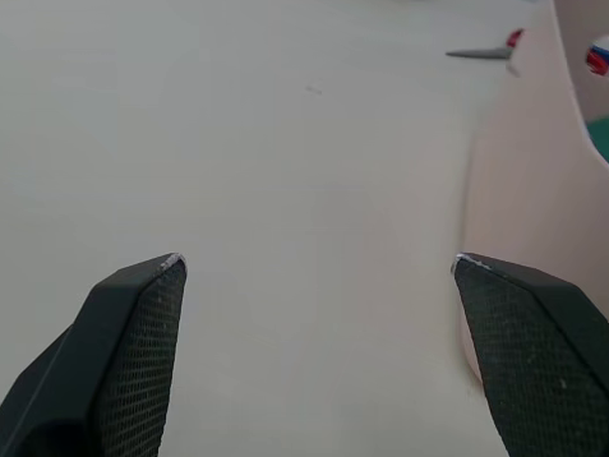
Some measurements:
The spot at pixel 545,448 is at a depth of 3 in.
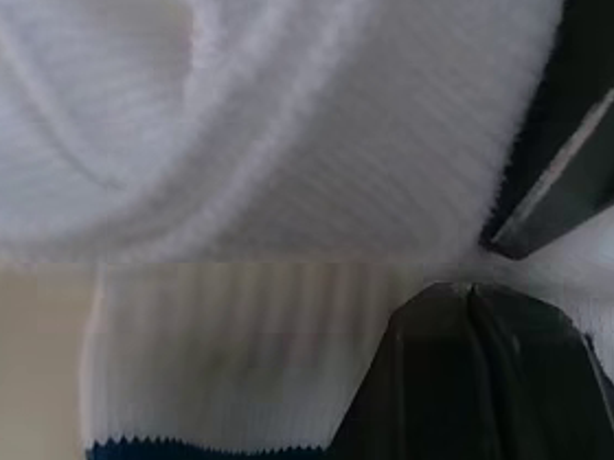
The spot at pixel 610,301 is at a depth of 4 in.
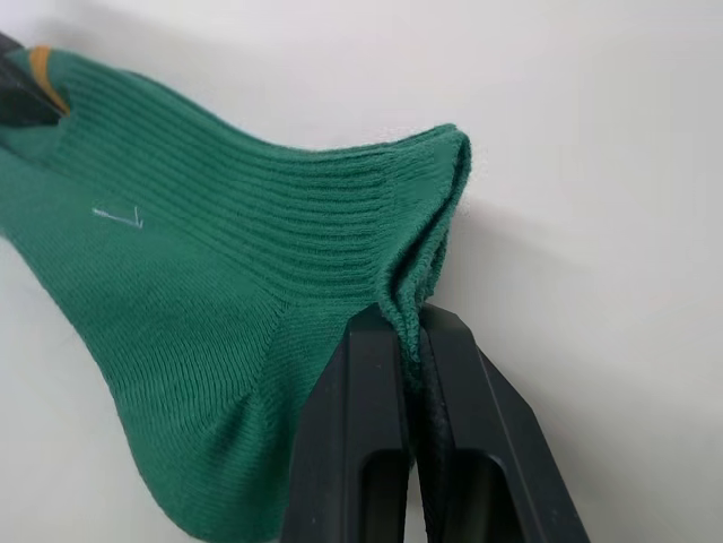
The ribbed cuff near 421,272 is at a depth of 3 in.
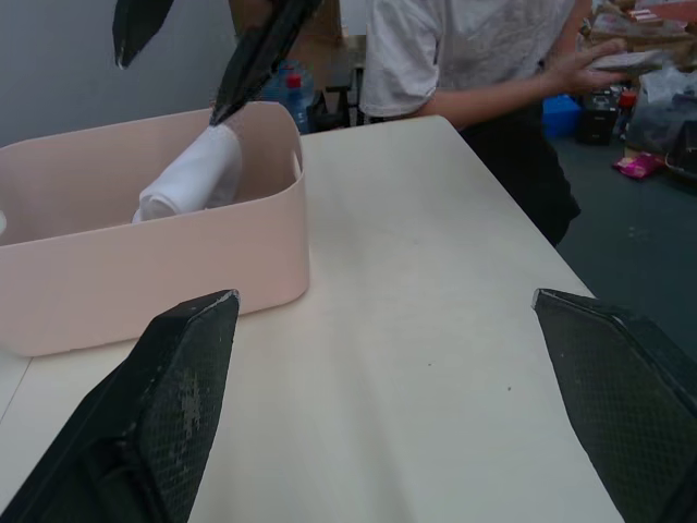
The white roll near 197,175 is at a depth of 13 in.
